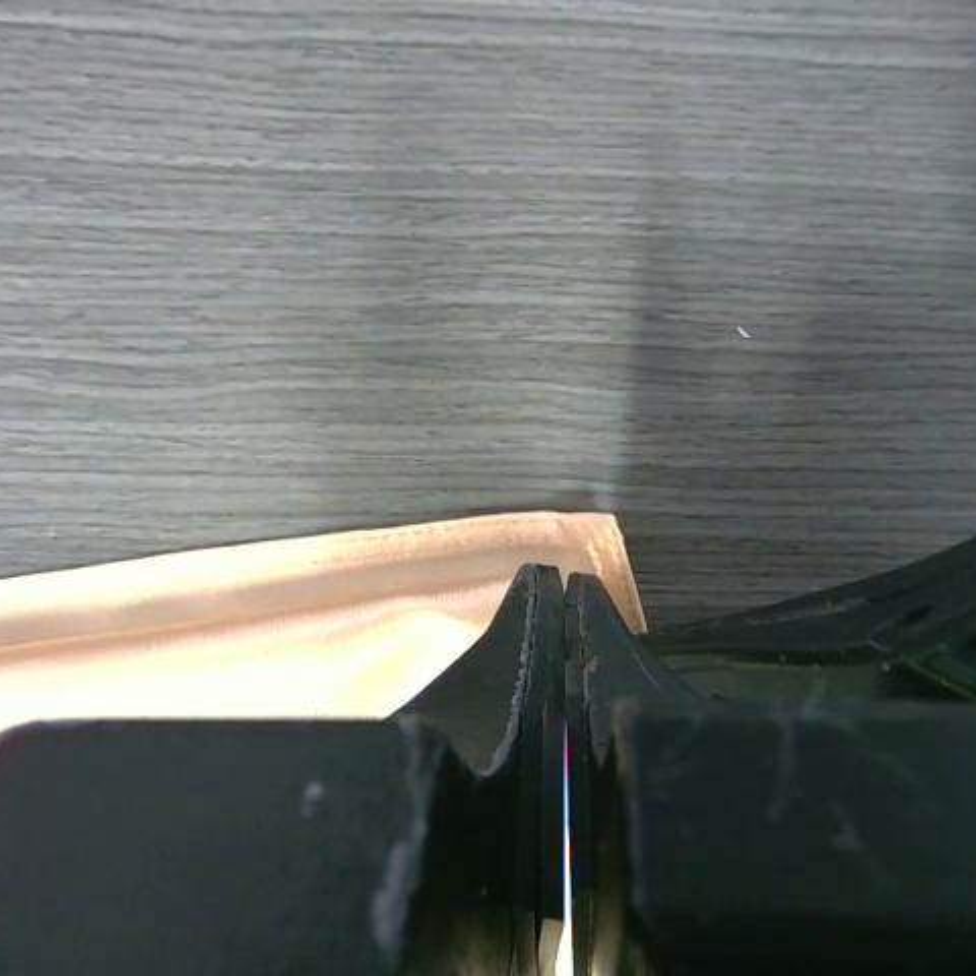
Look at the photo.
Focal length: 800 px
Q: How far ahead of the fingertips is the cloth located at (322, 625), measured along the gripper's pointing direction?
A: 8 mm
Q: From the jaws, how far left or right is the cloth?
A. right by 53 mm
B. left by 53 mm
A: B
